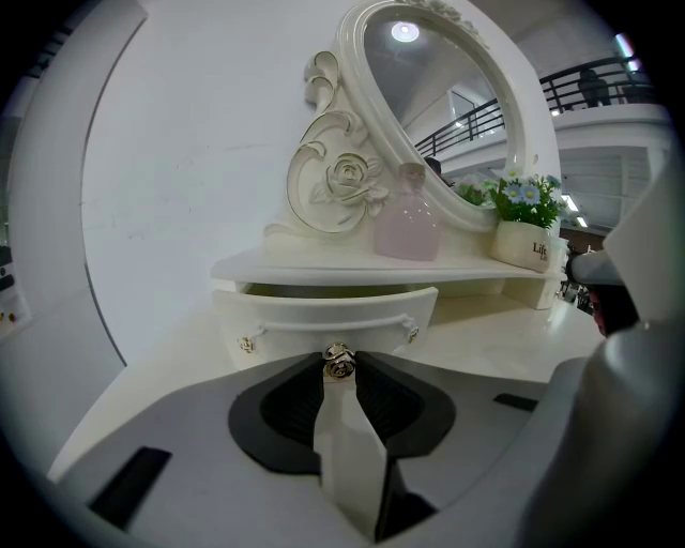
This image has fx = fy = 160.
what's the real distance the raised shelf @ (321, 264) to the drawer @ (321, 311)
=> Approx. 35 mm.
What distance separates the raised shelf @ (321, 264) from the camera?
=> Approx. 117 mm.
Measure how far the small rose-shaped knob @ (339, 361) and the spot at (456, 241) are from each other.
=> Approx. 293 mm.
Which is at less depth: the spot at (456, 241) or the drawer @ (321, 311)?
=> The drawer @ (321, 311).
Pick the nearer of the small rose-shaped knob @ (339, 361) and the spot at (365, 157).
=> The small rose-shaped knob @ (339, 361).
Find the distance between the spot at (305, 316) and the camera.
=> Approx. 100 mm.
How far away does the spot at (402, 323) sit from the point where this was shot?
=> Approx. 114 mm.
